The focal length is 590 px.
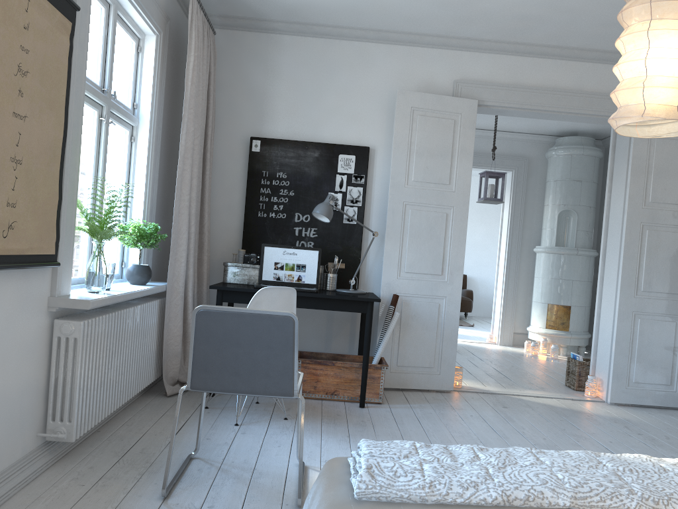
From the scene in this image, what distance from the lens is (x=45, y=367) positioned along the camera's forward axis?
8.53 ft

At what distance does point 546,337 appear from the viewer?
7.31 metres

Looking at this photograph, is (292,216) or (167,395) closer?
(167,395)

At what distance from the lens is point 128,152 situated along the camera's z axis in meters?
3.74

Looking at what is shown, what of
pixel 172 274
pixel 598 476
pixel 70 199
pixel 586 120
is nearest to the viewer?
pixel 598 476

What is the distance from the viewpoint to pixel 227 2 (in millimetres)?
4325

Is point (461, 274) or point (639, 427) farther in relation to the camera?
point (461, 274)

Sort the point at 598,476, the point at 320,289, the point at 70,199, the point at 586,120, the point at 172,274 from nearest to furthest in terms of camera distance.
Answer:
1. the point at 598,476
2. the point at 70,199
3. the point at 172,274
4. the point at 320,289
5. the point at 586,120

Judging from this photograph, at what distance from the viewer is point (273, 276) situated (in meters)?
4.35

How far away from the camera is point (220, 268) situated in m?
4.72

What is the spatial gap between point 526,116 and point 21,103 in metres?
3.94

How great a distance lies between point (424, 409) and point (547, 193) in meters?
4.44

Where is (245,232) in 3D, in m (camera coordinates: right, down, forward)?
(-0.74, -0.26, 4.66)

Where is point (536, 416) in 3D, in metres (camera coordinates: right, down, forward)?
(1.41, 1.08, 4.19)

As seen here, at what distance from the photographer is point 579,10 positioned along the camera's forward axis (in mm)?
3986

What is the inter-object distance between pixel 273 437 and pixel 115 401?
870 millimetres

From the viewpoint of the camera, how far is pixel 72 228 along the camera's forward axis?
2.72 m

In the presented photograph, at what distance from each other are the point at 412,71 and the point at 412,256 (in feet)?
4.89

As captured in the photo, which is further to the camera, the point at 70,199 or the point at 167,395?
the point at 167,395

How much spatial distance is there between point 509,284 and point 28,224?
6.52 m

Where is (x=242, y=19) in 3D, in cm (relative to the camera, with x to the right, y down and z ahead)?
(-75, -192, 459)

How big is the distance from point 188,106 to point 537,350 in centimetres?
513

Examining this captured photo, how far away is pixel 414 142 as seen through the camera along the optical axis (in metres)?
4.59
